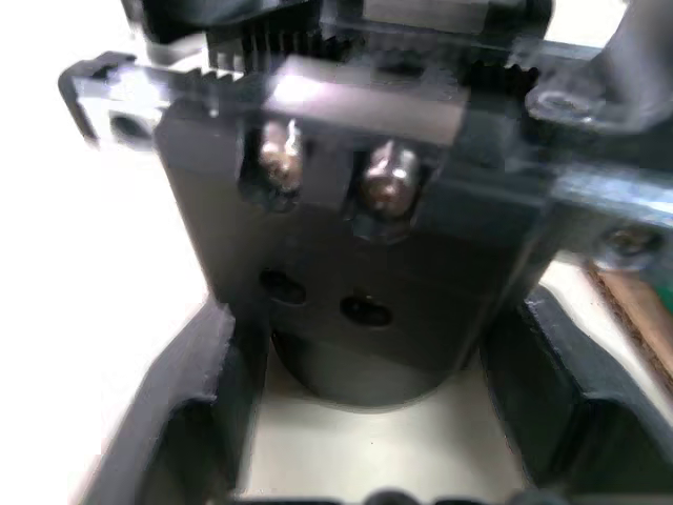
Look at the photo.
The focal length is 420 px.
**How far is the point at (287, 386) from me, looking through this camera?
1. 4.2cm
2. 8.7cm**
2

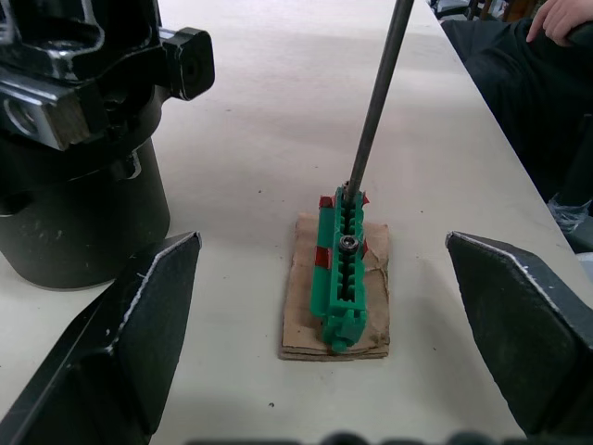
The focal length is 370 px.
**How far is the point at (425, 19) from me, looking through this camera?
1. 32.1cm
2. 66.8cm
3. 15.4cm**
1

